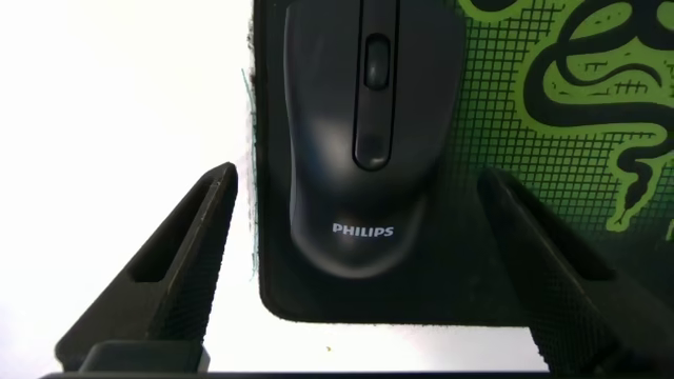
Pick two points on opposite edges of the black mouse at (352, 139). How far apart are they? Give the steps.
Physical size ≈ 4.8 cm
Opposite edges: (291, 139), (445, 139)
Apparent size = 445 − 291 = 154 px
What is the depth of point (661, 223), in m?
0.151
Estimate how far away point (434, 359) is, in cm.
17.7
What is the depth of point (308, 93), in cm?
9.8
